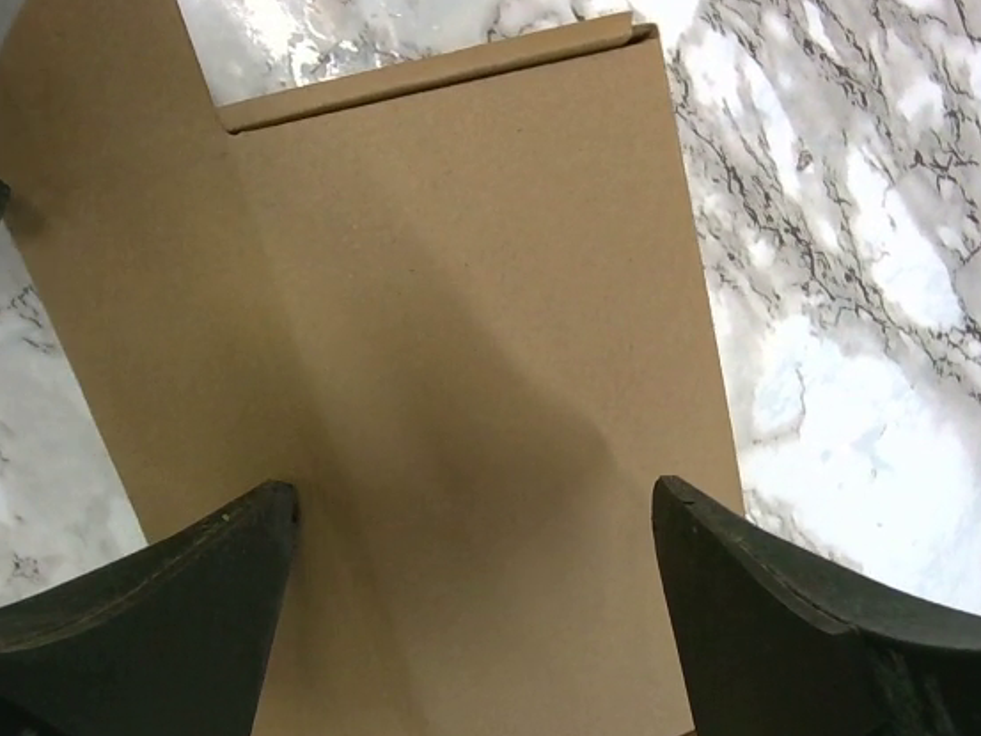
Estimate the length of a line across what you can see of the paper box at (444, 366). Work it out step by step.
Actual size: about 13.9 cm
Edge pixels: (100, 430), (711, 317)
Size in the image = sqrt((711 - 100)^2 + (430 - 317)^2) = 621 px
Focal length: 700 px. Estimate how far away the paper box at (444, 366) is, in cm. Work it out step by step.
Distance from the camera = focal length * actual size / size in the image = 700 * 13.9 / 621 = 15.7 cm
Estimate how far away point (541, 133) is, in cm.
14.7
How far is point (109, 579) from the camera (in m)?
0.092
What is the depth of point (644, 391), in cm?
16.5
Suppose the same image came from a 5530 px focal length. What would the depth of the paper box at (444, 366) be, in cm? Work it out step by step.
Distance from the camera = focal length * actual size / size in the image = 5530 * 13.9 / 621 = 123.8 cm
